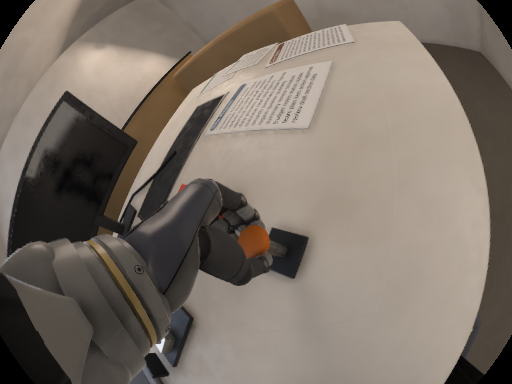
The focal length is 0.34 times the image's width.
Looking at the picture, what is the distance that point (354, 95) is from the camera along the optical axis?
0.28 metres

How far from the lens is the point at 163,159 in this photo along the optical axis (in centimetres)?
73.9

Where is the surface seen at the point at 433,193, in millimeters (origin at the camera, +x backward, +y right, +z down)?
(-144, 226, 2)

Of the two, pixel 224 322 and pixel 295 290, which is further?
pixel 224 322

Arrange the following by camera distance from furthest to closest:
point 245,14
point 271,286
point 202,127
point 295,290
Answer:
point 245,14 → point 202,127 → point 271,286 → point 295,290

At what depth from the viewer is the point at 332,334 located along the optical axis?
0.15m

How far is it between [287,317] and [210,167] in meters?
0.38

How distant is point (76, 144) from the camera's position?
463mm

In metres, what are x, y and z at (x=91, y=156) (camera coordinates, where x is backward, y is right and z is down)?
(-0.532, -0.732, -0.158)

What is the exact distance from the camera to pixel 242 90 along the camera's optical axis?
1.863 ft

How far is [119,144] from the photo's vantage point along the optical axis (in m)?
0.63

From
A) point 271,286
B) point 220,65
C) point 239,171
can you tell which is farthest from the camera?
point 220,65

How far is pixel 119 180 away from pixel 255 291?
5.581ft

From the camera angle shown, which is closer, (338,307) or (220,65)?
(338,307)

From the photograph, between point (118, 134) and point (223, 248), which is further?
point (118, 134)

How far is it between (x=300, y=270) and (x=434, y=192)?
21.0 cm

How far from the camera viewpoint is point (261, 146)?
36.6 centimetres

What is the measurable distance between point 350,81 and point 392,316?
0.43 metres

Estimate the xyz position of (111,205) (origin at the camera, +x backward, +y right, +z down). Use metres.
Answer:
(-1.270, -1.360, 0.127)

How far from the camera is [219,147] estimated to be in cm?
46.7

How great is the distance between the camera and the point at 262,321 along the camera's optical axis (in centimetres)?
20.3

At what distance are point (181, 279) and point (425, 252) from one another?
23.8cm

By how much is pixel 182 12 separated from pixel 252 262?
3.53 meters
